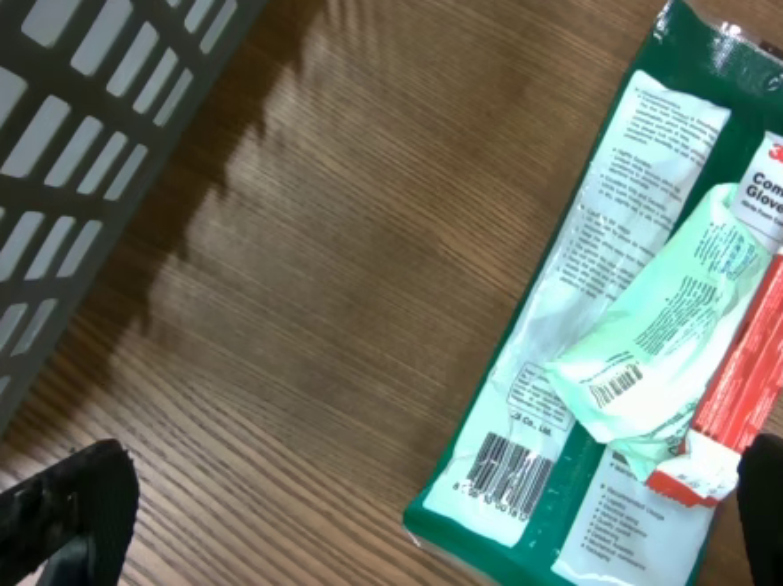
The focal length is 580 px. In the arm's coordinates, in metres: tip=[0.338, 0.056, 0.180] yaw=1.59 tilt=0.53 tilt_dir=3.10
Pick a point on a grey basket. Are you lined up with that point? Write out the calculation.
Grey basket: pixel (52, 50)
Where the gripper would land: (423, 365)
Gap right in the picture ≈ -0.111 m
Gap up in the picture ≈ 0.102 m
Picture right, in the arm's axes = (cos(yaw), sin(yaw)) = (cos(1.59), sin(1.59)) = (-0.019, 1.000)
Picture up, in the arm's axes = (-sin(yaw), cos(yaw)) = (-1.000, -0.019)
Move = gap right × picture right + gap up × picture up = -0.111 × (-0.019, 1.000) + 0.102 × (-1.000, -0.019) = (-0.100, -0.113) m
Goal = tip + move = (0.338, 0.056) + (-0.100, -0.113) = (0.238, -0.057) m
Distance to move = √((-0.100)² + (-0.113)²) = 0.151 m
Lined up (within 0.02 m)? 0.151 ≥ 0.02, so no
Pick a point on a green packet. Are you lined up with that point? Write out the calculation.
Green packet: pixel (533, 506)
Where the gripper would land: (423, 365)
Gap right in the picture ≈ 0.052 m
Gap up in the picture ≈ -0.064 m
Picture right, in the arm's axes = (cos(yaw), sin(yaw)) = (cos(1.59), sin(1.59)) = (-0.019, 1.000)
Picture up, in the arm's axes = (-sin(yaw), cos(yaw)) = (-1.000, -0.019)
Move = gap right × picture right + gap up × picture up = 0.052 × (-0.019, 1.000) + (-0.064) × (-1.000, -0.019) = (0.063, 0.053) m
Goal = tip + move = (0.338, 0.056) + (0.063, 0.053) = (0.401, 0.109) m
Distance to move = √(0.063² + 0.053²) = 0.082 m
Lined up (within 0.02 m)? 0.082 ≥ 0.02, so no
